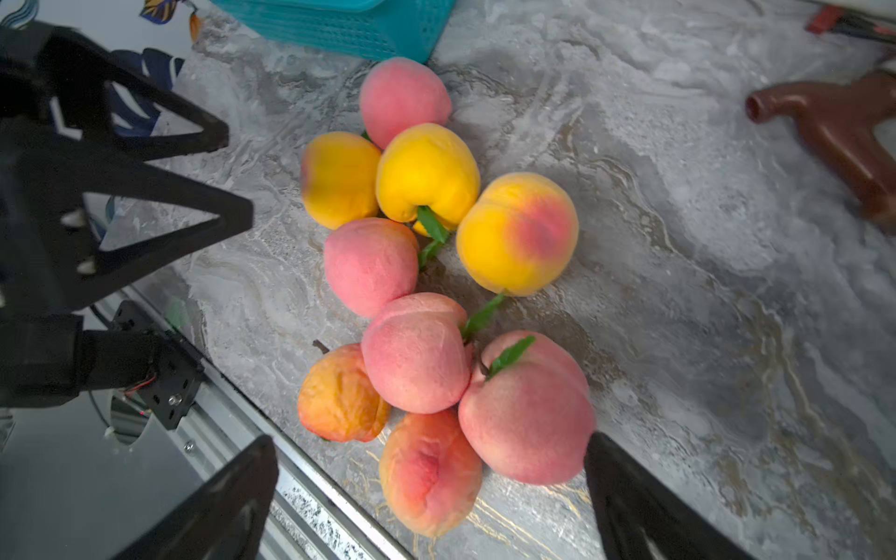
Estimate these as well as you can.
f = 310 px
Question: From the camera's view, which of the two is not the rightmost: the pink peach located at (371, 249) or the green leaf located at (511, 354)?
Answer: The pink peach.

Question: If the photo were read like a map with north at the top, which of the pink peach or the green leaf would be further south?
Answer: The green leaf.

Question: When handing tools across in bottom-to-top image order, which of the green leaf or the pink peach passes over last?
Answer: The pink peach.

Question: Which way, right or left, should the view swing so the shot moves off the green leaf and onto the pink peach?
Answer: Left.

